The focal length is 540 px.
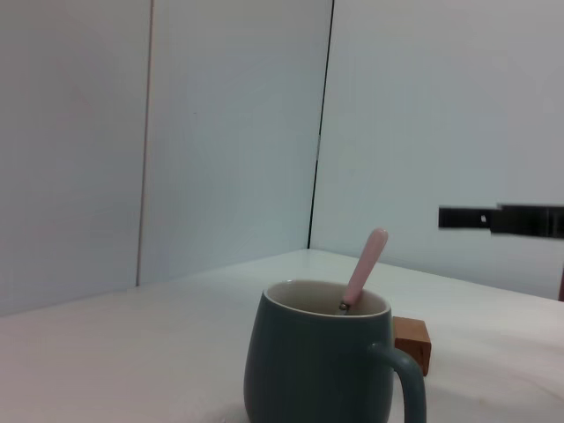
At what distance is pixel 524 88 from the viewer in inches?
30.59

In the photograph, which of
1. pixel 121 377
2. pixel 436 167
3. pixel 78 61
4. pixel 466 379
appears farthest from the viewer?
pixel 436 167

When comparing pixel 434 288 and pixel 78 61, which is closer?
pixel 78 61

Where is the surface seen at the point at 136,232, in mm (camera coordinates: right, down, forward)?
(-156, 21, 601)

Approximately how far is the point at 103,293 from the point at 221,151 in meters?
0.237

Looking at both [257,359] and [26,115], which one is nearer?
[257,359]

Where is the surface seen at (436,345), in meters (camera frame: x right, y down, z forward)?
(0.154, 0.127, 0.518)

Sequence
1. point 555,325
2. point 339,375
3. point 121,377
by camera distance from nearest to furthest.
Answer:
1. point 339,375
2. point 121,377
3. point 555,325

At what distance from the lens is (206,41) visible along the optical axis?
0.644m

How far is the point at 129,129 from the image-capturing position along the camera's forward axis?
1.856 ft

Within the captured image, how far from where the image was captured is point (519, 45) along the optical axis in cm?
77.5

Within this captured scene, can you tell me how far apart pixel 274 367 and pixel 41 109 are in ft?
1.075

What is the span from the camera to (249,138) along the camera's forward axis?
0.752m

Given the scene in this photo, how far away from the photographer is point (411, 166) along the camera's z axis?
0.861 meters

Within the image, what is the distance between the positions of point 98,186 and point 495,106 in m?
0.576

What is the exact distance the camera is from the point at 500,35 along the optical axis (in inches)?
30.92

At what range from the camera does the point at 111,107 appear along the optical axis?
1.780ft

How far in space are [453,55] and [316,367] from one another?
2.181 ft

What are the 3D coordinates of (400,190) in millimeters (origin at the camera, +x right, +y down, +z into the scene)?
(202, -37, 873)

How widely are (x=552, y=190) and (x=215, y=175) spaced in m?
0.480

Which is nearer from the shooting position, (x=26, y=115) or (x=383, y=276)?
(x=26, y=115)

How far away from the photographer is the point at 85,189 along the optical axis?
0.535 meters

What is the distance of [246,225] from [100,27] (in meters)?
0.350
